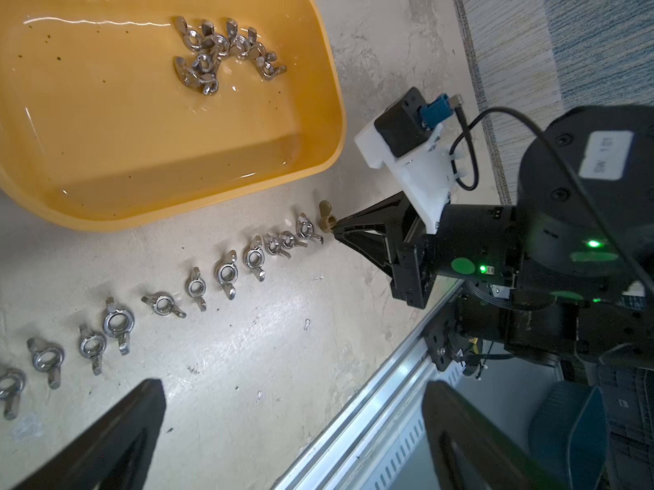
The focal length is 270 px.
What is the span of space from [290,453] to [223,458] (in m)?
0.073

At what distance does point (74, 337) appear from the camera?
0.176 metres

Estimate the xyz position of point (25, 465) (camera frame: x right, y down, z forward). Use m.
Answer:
(-0.194, 0.133, 0.158)

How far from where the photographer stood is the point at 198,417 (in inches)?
8.93

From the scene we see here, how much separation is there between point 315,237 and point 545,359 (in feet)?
1.110

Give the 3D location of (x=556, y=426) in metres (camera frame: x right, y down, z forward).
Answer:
(0.432, 0.322, 0.583)

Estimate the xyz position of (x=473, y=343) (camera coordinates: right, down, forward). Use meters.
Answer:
(0.234, 0.148, 0.478)

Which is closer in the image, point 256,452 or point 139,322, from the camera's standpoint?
point 139,322

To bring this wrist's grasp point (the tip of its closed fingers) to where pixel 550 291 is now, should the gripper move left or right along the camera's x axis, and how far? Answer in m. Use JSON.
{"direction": "right", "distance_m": 0.148}

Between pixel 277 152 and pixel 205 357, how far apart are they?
0.195 meters

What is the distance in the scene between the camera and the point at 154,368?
0.207 meters

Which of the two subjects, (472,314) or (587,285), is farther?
(472,314)

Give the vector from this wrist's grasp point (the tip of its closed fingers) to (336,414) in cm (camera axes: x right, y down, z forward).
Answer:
(1.9, 13.4, 22.7)

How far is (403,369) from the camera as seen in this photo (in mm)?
398

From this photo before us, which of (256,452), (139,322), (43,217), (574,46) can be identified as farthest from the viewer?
(574,46)

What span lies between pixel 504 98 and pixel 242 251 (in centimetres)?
60.0

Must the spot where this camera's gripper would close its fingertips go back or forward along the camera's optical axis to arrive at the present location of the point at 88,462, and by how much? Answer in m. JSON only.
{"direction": "back", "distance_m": 0.041}

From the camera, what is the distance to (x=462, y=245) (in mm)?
220

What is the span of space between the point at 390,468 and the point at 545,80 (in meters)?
0.644

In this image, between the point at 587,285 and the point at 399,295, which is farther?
the point at 399,295

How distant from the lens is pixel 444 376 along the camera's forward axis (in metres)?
0.447

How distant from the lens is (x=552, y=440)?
0.569 m

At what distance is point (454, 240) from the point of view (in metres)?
0.223

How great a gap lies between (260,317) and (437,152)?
20.5 cm

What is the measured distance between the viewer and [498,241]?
20.8 centimetres

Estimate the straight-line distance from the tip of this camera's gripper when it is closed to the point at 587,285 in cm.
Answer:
16.7

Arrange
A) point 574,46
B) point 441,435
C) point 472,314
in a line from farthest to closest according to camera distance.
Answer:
point 574,46, point 472,314, point 441,435
